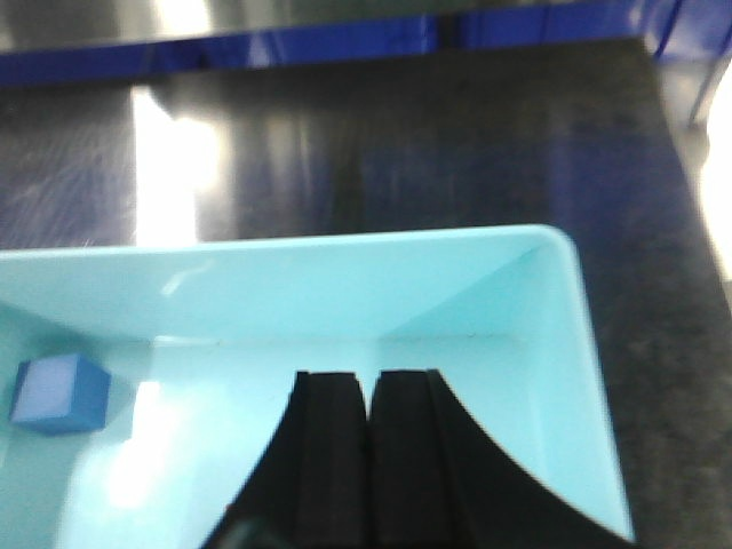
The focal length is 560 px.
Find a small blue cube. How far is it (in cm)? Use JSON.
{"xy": [62, 391], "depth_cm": 30.4}
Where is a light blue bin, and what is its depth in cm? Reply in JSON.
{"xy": [201, 332], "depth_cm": 33.6}
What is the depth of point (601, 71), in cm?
44.0
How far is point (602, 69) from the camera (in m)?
0.44
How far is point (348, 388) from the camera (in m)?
0.10
